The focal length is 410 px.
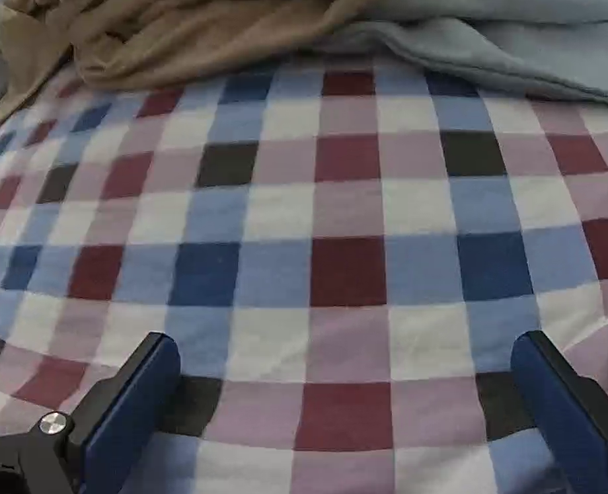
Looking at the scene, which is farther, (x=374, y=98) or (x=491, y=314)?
(x=374, y=98)

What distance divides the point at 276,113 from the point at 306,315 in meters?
0.10

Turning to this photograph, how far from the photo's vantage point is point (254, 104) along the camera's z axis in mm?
181

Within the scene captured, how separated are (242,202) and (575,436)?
0.13 m

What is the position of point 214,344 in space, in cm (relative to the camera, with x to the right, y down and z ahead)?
(-2.9, 3.1, 12.6)

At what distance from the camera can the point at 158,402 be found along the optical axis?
0.338 feet

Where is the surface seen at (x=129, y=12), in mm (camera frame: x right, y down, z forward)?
(-116, -144, 210)

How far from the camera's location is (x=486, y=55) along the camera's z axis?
0.543 ft

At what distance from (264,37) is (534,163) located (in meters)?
0.14

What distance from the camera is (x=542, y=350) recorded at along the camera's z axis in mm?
91

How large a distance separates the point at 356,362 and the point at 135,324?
0.08 meters

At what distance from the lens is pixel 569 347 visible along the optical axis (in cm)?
10.4

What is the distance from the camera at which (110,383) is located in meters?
0.09

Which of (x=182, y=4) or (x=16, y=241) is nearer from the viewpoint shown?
(x=16, y=241)

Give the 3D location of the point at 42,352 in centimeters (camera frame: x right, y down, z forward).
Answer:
(-10.4, 4.3, 13.2)

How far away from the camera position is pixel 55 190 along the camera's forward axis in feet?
0.59

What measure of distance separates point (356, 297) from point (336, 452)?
48 millimetres

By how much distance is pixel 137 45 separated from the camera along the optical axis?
8.14 inches

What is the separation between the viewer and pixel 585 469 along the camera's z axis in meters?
0.06

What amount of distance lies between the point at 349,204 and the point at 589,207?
3.67 inches

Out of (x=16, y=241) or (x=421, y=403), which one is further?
(x=16, y=241)

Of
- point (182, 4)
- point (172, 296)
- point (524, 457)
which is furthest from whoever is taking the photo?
point (182, 4)

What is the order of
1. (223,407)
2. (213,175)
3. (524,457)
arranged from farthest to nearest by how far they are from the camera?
1. (213,175)
2. (223,407)
3. (524,457)
